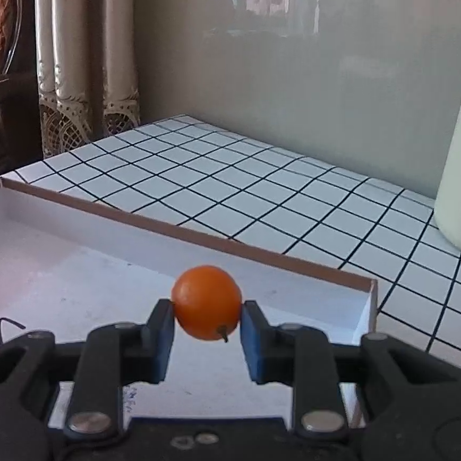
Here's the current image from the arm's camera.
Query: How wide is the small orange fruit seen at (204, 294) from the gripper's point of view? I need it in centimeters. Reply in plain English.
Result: The true width of the small orange fruit seen at (204, 294) is 2.4 centimetres.
